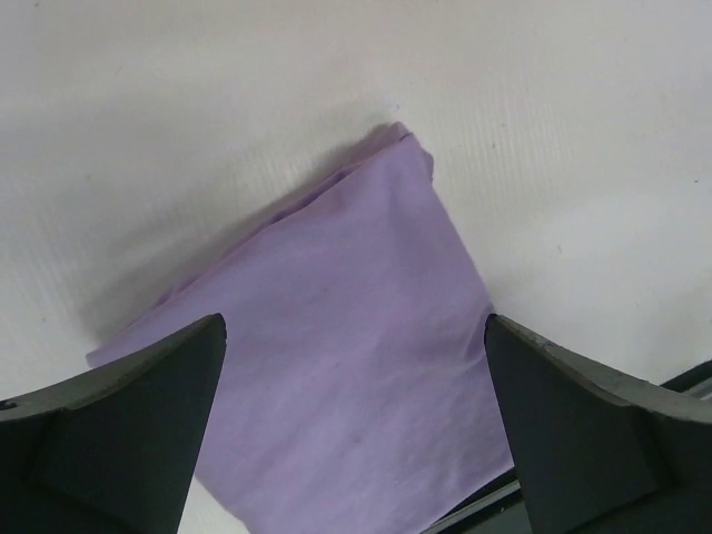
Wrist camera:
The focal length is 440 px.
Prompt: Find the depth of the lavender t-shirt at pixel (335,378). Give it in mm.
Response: Approx. 298 millimeters.

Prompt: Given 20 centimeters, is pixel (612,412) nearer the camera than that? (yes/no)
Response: Yes.

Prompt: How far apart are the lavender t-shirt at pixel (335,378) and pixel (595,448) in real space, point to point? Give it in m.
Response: Approx. 0.23 meters.

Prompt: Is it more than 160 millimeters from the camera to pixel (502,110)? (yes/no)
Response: Yes.

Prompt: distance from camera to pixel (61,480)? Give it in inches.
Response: Approx. 3 inches.

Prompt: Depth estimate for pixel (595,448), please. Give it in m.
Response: Approx. 0.08 meters.

